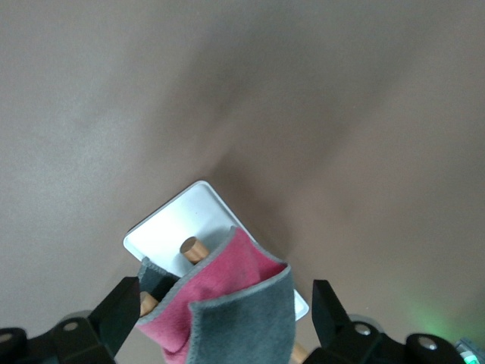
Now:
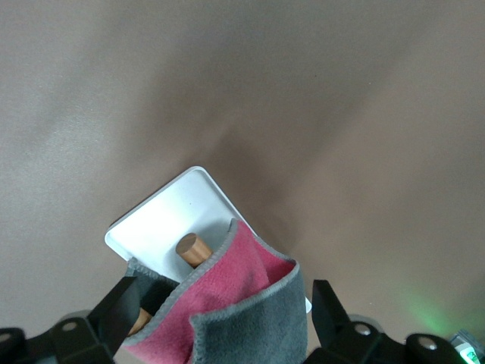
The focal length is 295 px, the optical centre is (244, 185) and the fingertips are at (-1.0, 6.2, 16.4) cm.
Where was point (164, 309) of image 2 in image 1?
[169, 296]
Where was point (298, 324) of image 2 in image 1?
[285, 318]
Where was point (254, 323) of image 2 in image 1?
[244, 312]
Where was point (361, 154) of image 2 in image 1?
[356, 167]
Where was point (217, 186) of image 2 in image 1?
[220, 198]
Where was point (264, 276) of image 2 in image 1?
[255, 274]
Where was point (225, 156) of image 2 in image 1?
[226, 172]
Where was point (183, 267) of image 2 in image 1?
[188, 266]
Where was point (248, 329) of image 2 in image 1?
[238, 316]
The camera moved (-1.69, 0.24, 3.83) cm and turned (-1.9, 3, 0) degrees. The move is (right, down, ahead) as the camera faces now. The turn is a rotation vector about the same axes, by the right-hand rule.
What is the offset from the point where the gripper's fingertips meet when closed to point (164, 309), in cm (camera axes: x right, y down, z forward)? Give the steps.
Match in image 1: (169, 296)
Lens distortion: small, but the parallax is too slight for a reliable depth
Estimated depth ≈ 15.0 cm
Right of the camera = (x − centre x) × depth ÷ focal length = (164 − 244) × 15.0 ÷ 295 = -4.1 cm
Down from the camera = (y − centre y) × depth ÷ focal length = (309 − 185) × 15.0 ÷ 295 = 6.3 cm
Offset = (right, down, depth) − fingertips = (-4.1, 6.3, 15.0) − (-1.0, 6.2, 16.4) = (-3.1, 0.1, -1.4) cm
Between the fingers? maybe
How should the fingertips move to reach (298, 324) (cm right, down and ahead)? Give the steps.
Match in image 1: (285, 318)
Lens distortion: small
Without the rotation = (285, 318) rotated by (1.9, -3, 0) degrees = (269, 306)
Disparity in x = 269 − 298 = -29 px
Pixels from centre = 269 − 244 = 25 px
Depth = (focal length × move right − pixels from centre × move ahead) ÷ disparity = (295 × (-1.69) − 25 × 3.83) ÷ (-29) = (-498.55 − 95.75) ÷ (-29) = -594.3 ÷ (-29) = 20.5 cm
Right of the camera ≈ 3.7 cm
Down from the camera ≈ 9.8 cm
Offset = (right, down, depth) − fingertips = (3.7, 9.8, 20.5) − (-1.0, 6.2, 16.4) = (4.7, 3.6, 4.1) cm
Between the fingers? no
